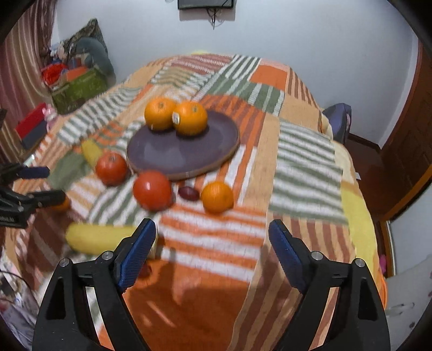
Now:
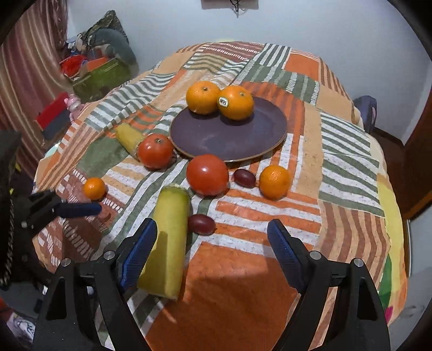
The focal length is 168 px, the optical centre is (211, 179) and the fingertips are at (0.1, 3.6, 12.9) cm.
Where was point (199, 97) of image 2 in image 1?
[155, 113]
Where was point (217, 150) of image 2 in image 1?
[166, 166]
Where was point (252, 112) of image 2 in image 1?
[206, 127]
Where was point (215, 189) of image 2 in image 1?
[158, 205]
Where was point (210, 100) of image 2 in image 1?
[165, 116]
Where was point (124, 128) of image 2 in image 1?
[87, 144]
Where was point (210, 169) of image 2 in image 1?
[153, 186]
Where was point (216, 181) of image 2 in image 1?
[159, 198]
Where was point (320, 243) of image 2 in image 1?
[265, 258]
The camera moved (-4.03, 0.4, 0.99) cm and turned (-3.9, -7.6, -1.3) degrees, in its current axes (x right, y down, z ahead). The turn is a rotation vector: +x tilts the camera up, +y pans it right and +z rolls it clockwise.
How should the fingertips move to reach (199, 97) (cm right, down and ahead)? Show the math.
In image 1: (155, 113)
Lens distortion: too large to triangulate
Depth ~ 26.2 cm
Right of the camera ~ -1.9 cm
Down from the camera ~ -14.1 cm
From the fingertips = (right, down, depth) - fingertips = (-1.9, -14.1, 26.2) - (0.1, 3.6, 12.9) = (-2.0, -17.7, 13.3) cm
If I closed now, would that point be between the fingertips? no
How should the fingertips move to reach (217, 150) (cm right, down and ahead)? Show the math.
In image 1: (166, 166)
Lens distortion: small
With the camera's turn undone = (166, 166) rotated by (3.9, 7.6, 1.3) degrees = (189, 154)
Parallax in x = 189 - 217 = -28 px
Pixels from centre = 189 - 211 = -22 px
Depth = (focal length * move right - pixels from centre * move ahead) / parallax = (168 * (-4.03) - (-22) * 0.99) / (-28) = (-677.04 - (-21.78)) / (-28) = -655.26 / (-28) = 23.4 cm
Right of the camera = (x - centre x) * depth / focal length = (217 - 211) * 23.4 / 168 = 0.8 cm
Down from the camera = (y - centre y) * depth / focal length = (150 - 179) * 23.4 / 168 = -4.0 cm
From the fingertips = (right, down, depth) - fingertips = (0.8, -4.0, 23.4) - (0.1, 3.6, 12.9) = (0.7, -7.6, 10.5) cm
If I closed now, would that point be between the fingertips? no
